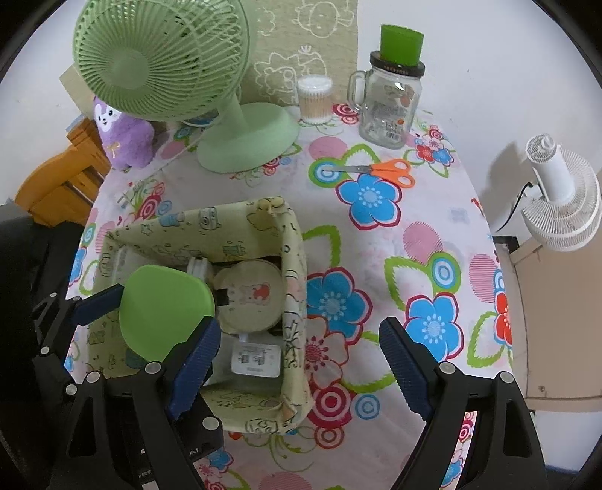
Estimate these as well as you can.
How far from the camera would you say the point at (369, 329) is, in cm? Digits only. 21.7
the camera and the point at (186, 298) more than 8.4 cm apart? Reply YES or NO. YES.
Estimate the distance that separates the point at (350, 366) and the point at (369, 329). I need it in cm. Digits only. 4.2
